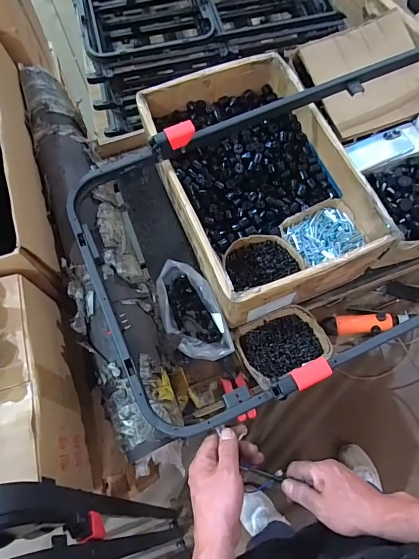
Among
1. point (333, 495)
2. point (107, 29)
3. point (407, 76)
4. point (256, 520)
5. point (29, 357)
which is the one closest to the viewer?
point (333, 495)

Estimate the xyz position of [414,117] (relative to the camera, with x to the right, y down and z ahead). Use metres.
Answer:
(0.490, -0.387, 0.906)

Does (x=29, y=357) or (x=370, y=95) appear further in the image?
(x=370, y=95)

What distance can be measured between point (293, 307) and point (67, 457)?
49.2 cm

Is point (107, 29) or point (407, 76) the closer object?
point (407, 76)

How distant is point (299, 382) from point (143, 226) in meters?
0.54

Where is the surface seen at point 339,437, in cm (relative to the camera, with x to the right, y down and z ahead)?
(47.8, 58.1, 139.4)

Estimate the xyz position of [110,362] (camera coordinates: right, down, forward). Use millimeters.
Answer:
(-158, 132, 606)

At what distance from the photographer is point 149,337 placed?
66.2 cm

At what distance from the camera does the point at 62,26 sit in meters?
2.18

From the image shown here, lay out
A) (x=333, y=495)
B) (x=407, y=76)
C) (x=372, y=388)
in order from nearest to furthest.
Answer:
(x=333, y=495), (x=407, y=76), (x=372, y=388)

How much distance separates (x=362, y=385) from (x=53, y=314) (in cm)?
117.7

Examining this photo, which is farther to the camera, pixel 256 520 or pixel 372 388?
pixel 372 388

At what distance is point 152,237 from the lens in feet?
2.92

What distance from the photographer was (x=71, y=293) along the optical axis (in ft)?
2.08

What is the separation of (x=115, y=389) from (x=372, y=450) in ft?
3.79

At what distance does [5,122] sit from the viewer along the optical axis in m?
0.68

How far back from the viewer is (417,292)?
2.855ft

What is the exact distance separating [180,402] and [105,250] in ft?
1.13

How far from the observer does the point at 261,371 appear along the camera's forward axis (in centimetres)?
73.4

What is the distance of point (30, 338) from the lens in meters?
0.56

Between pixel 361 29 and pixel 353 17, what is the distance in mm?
232

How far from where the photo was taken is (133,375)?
561 millimetres
